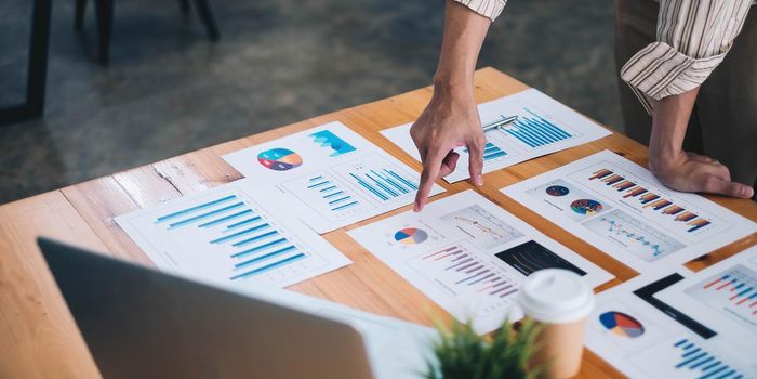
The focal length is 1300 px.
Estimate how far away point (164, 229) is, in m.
1.63
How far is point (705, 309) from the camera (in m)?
1.48
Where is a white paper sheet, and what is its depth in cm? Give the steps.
Position in the image: (468, 256)
Opposite edges: (349, 234), (611, 277)
Size in the image = √((611 - 349)² + (277 - 234)²) = 266 px
True size ≈ 32.0 cm
Distance from the camera = focal length × true size / size in the image = 1300 × 32.0 / 266 = 156.4 cm
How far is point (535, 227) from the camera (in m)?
1.63
